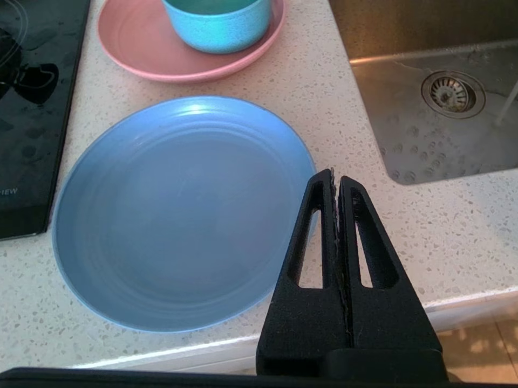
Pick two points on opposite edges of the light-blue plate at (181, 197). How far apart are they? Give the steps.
Physical size ≈ 20.4 cm
Edges: (135, 329), (218, 96)
Size in the image = √((218 − 135)² + (329 − 96)²) = 247 px
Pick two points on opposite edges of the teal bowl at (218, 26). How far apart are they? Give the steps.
Physical size ≈ 9.6 cm
Edges: (173, 26), (267, 26)
Size in the image = 267 − 173 = 94 px
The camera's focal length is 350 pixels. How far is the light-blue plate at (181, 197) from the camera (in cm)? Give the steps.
Depth = focal length × physical size / size in the image = 350 × 20.4 / 247 = 28.9 cm
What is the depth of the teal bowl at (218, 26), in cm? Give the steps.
Depth = focal length × physical size / size in the image = 350 × 9.6 / 94 = 35.7 cm
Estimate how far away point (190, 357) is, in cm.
26.0
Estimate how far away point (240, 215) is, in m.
0.29
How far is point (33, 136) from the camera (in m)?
0.33
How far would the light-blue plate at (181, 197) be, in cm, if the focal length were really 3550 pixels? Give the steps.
Depth = focal length × physical size / size in the image = 3550 × 20.4 / 247 = 293.2 cm
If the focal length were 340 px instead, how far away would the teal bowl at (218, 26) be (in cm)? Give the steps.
Depth = focal length × physical size / size in the image = 340 × 9.6 / 94 = 34.7 cm
